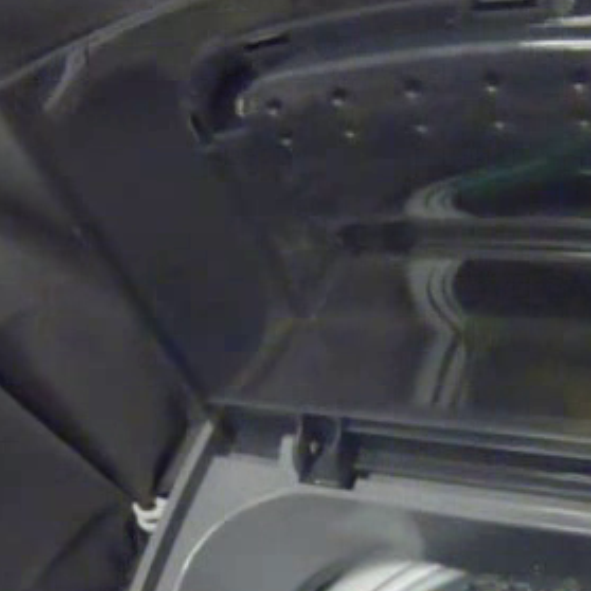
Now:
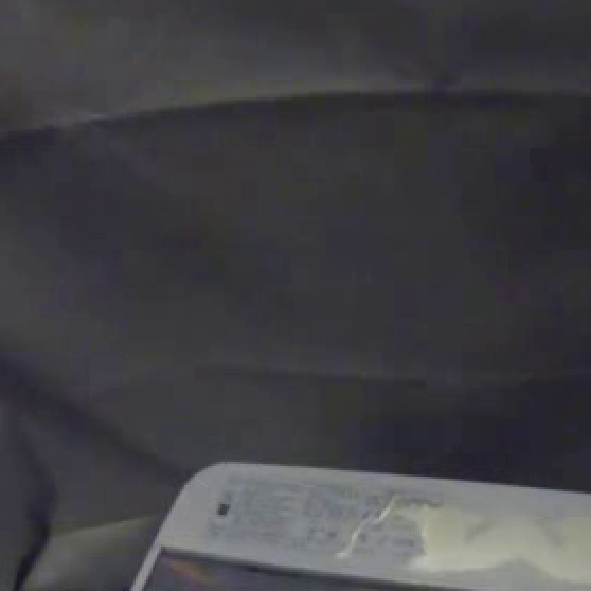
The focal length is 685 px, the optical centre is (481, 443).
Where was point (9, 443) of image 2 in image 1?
[142, 341]
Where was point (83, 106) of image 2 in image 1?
out of view
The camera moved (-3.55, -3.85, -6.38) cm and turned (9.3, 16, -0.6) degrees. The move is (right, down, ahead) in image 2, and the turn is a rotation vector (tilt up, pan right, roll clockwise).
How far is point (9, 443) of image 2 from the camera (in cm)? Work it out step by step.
In image 1: (142, 341)
Lens distortion: too large to triangulate
Estimated depth ≈ 72.5 cm
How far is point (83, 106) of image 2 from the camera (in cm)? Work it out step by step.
In image 1: out of view, so can't triangulate
Estimated depth ≈ 39.1 cm
